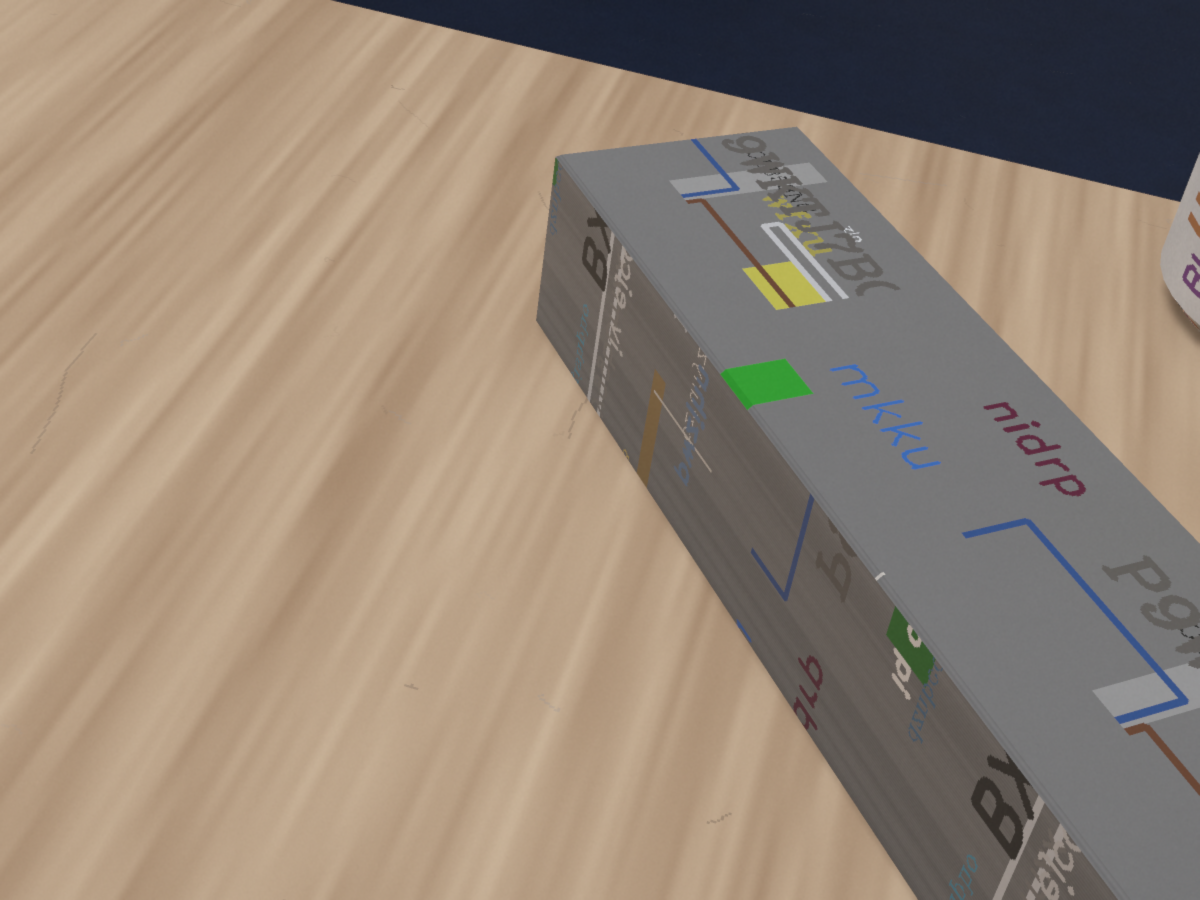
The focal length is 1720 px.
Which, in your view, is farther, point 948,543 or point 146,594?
point 146,594

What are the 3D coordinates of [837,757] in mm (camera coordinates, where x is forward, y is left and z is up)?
(244, -34, -44)

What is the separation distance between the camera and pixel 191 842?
0.738 ft

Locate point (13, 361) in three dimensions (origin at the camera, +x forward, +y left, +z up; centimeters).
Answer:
(29.6, 10.1, 1.5)

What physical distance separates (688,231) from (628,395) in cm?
2.9

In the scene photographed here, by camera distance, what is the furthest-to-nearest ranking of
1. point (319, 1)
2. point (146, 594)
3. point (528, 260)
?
point (319, 1)
point (528, 260)
point (146, 594)

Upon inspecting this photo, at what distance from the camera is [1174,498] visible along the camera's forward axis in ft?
1.00

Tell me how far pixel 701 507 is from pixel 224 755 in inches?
3.25

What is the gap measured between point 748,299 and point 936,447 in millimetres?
41

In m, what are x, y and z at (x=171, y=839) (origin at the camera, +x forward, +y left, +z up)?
(0.225, 0.056, -0.051)

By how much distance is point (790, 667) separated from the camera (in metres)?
0.25

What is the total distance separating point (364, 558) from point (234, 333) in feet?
0.20

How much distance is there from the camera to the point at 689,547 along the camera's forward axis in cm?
27.8

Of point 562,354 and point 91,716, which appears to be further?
point 562,354

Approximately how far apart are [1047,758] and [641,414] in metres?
0.10

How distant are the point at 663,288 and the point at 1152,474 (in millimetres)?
102

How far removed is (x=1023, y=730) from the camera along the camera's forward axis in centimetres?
20.8

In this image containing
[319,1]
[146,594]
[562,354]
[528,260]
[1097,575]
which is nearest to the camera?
[1097,575]

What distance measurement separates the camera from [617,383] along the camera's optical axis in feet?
0.96

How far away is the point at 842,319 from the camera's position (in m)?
0.27

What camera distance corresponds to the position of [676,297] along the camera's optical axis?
0.27 metres

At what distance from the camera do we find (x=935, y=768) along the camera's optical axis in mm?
221
